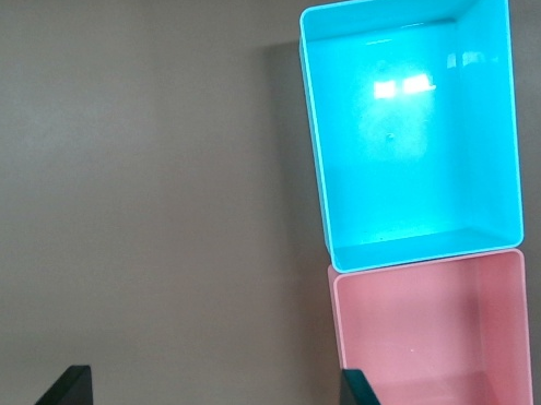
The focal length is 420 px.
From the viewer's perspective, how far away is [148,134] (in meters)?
0.606

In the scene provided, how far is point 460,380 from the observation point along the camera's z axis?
2.155 ft

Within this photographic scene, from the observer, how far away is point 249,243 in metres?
0.625

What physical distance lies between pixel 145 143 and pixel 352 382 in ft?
1.759

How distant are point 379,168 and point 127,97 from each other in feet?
1.238

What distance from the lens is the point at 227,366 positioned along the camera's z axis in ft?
2.092

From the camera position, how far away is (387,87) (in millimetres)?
618

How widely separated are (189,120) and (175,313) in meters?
0.289

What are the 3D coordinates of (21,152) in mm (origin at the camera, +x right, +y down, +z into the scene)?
(-364, -74, 600)

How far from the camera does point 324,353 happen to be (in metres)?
0.643

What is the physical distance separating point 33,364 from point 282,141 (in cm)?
51.4

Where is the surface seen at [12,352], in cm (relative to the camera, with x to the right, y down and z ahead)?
(-40.1, 23.3, 62.1)

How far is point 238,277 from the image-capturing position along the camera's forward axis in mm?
628

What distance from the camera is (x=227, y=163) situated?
0.614m

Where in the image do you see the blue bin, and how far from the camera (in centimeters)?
(408, 126), 62.4 centimeters

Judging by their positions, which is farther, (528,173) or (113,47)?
(528,173)

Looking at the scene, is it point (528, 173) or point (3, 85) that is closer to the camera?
point (3, 85)
